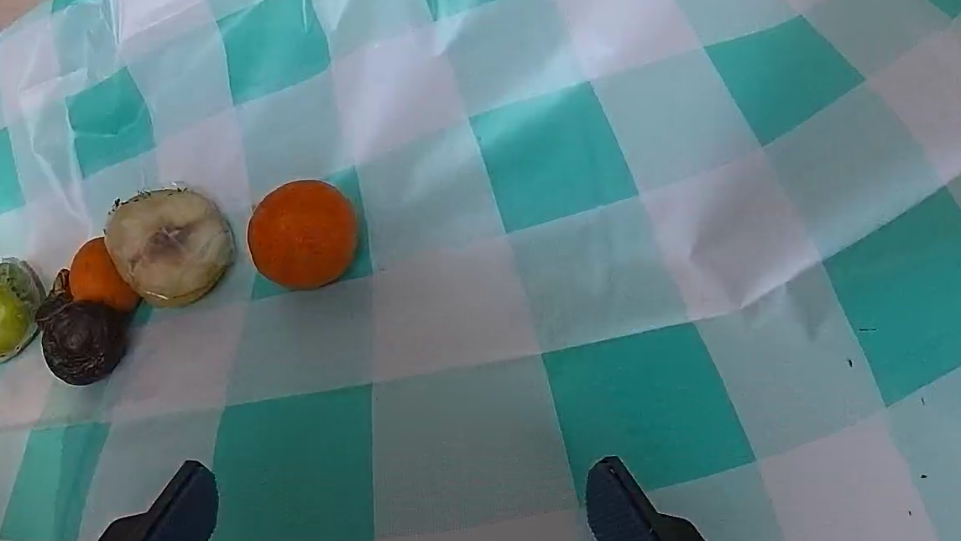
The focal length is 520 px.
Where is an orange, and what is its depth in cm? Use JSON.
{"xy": [305, 228], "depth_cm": 19.0}
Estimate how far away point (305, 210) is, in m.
0.191
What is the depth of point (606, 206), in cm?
18.9
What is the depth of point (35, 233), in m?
0.267
